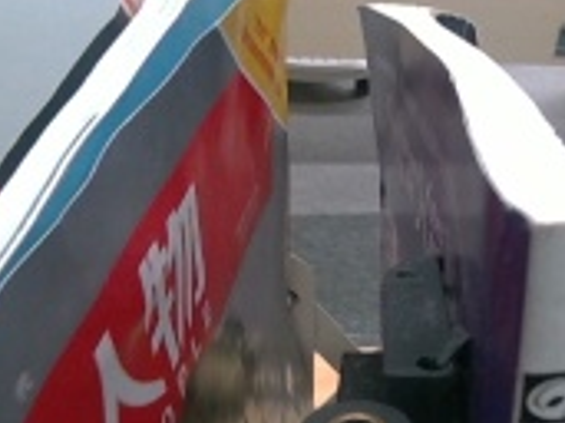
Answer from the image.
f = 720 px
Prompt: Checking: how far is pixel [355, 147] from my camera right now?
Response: 1.82 metres.

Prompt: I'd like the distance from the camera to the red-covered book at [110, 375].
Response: 0.11 metres.

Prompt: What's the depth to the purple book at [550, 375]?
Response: 0.06 metres.

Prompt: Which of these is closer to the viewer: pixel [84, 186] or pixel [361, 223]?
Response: Pixel [84, 186].

